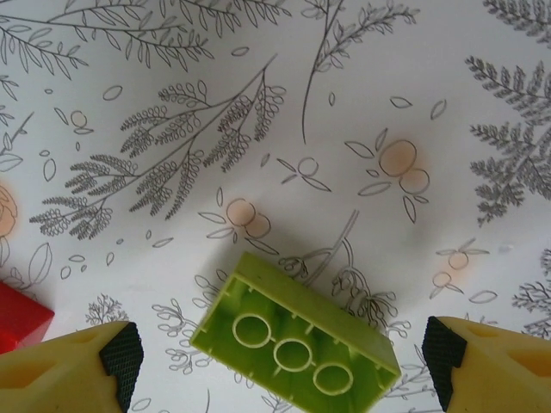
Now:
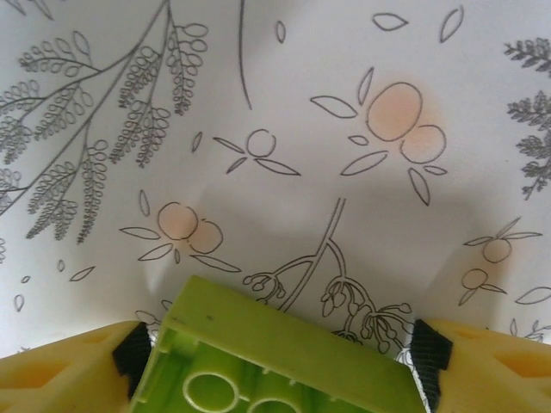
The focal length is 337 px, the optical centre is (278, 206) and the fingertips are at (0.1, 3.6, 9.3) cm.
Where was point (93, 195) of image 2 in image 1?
[185, 187]
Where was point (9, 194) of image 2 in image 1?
[125, 178]
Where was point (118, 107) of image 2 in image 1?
[217, 131]
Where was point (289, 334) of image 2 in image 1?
[309, 301]
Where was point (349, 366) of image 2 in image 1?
[348, 328]
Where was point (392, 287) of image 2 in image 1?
[383, 279]
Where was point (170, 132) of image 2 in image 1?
[248, 151]
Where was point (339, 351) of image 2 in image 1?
[342, 318]
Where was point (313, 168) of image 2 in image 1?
[340, 187]
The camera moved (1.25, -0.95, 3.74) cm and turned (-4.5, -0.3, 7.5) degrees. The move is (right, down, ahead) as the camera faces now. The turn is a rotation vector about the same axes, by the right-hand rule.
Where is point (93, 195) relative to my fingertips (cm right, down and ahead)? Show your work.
Same point in image 1: (185, 187)
Lens distortion: small
With the camera's turn undone = (185, 187) rotated by (4.5, 0.3, -7.5) degrees = (183, 173)
Disparity in x = 183 − 93 = 90 px
Pixels from centre = 183 − 278 = -95 px
Depth = (focal length × move right − pixels from centre × move ahead) / disparity = (337 × 1.25 − (-95) × 3.74) / 90 = (421.25 − (-355.3)) / 90 = 776.55 / 90 = 8.6 cm
Right of the camera = (x − centre x) × depth / focal length = (93 − 278) × 8.6 / 337 = -4.7 cm
Down from the camera = (y − centre y) × depth / focal length = (195 − 206) × 8.6 / 337 = -0.3 cm
From the fingertips = (right, down, depth) − fingertips = (-4.7, -0.3, 8.6) − (0.1, 3.6, 9.3) = (-4.8, -3.9, -0.7) cm
Between the fingers? no
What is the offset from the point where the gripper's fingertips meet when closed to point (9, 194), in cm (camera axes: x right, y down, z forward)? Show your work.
Same point in image 1: (125, 178)
Lens distortion: small
With the camera's turn undone = (125, 178) rotated by (4.5, 0.3, -7.5) degrees = (122, 172)
Disparity in x = 122 − 9 = 113 px
Pixels from centre = 122 − 278 = -156 px
Depth = (focal length × move right − pixels from centre × move ahead) / disparity = (337 × 1.25 − (-156) × 3.74) / 113 = (421.25 − (-583.44)) / 113 = 1004.69 / 113 = 8.9 cm
Right of the camera = (x − centre x) × depth / focal length = (9 − 278) × 8.9 / 337 = -7.1 cm
Down from the camera = (y − centre y) × depth / focal length = (194 − 206) × 8.9 / 337 = -0.3 cm
From the fingertips = (right, down, depth) − fingertips = (-7.1, -0.3, 8.9) − (0.1, 3.6, 9.3) = (-7.2, -3.9, -0.4) cm
Between the fingers? no
